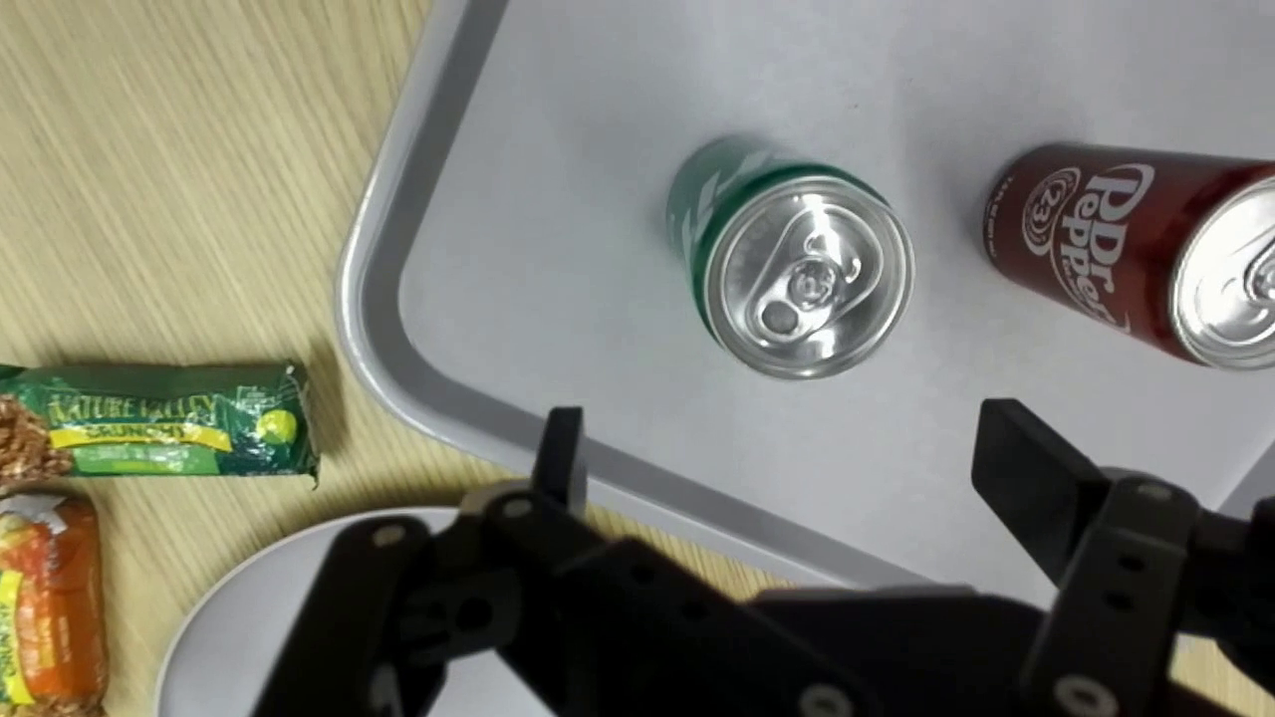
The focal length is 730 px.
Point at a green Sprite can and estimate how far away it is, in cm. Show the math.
Location: (785, 232)
Edges: (744, 362), (820, 163)
Span in pixels = sqrt((820 - 744)^2 + (362 - 163)^2) = 213 px
True span: about 5.4 cm
Distance = focal length * true span / span in pixels = 730 * 5.4 / 213 = 18.5 cm
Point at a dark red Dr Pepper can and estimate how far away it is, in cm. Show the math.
Location: (1131, 230)
Edges: (1125, 333), (1142, 150)
Span in pixels = sqrt((1142 - 1125)^2 + (333 - 150)^2) = 184 px
True span: about 5.6 cm
Distance = focal length * true span / span in pixels = 730 * 5.6 / 184 = 22.2 cm
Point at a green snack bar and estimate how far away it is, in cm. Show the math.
Location: (139, 419)
Edges: (158, 366), (159, 474)
Span in pixels = sqrt((159 - 158)^2 + (474 - 366)^2) = 108 px
True span: about 4.2 cm
Distance = focal length * true span / span in pixels = 730 * 4.2 / 108 = 28.4 cm
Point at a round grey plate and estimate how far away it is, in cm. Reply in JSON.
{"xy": [232, 635], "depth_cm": 33.3}
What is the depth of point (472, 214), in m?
0.281
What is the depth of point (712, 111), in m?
0.271
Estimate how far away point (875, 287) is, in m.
0.190
